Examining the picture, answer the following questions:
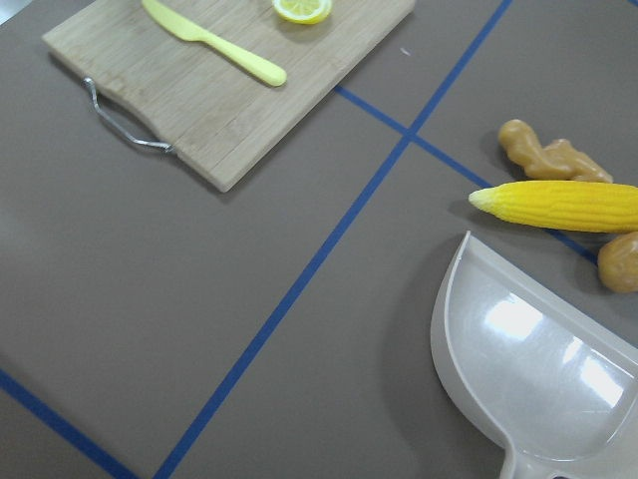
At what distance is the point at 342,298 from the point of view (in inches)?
16.50

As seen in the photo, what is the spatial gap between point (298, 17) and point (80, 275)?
32.9 cm

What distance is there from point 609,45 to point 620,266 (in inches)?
12.88

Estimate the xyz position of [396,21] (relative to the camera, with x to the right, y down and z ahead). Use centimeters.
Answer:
(8.8, -25.2, 53.0)

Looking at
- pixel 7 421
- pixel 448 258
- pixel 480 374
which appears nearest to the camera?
pixel 7 421

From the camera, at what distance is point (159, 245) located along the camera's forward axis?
0.409 metres

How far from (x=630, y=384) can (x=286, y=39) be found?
48.0 cm

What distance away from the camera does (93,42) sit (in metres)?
0.457

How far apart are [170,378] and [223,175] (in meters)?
0.181

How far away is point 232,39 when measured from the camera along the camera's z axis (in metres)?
0.478

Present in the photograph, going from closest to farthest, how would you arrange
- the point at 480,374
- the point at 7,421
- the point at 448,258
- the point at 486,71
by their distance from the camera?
the point at 7,421 < the point at 480,374 < the point at 448,258 < the point at 486,71

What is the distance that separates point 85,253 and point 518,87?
1.625 ft

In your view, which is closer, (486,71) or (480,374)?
(480,374)

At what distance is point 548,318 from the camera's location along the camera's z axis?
442 mm

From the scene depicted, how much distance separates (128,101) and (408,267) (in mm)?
310

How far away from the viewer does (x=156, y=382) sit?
37.0 cm

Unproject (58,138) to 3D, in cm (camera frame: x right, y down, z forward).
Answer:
(-24.3, -9.7, 43.0)

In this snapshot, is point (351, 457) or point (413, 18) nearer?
point (351, 457)

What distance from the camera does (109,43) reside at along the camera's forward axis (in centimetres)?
45.8

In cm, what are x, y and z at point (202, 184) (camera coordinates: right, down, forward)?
(-11.0, -5.5, 43.7)

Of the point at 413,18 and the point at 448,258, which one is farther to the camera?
the point at 413,18

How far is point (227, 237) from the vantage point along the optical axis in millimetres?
422

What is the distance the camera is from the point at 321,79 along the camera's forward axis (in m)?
0.479
